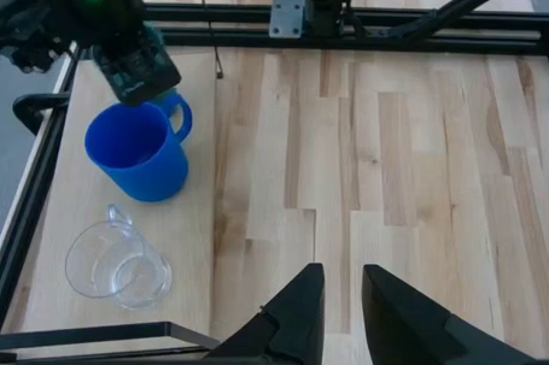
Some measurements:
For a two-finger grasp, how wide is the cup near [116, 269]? Approximately 8.3 centimeters.
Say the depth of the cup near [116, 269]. Approximately 43.1 centimeters.
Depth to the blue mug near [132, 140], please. Approximately 45.3 centimeters.
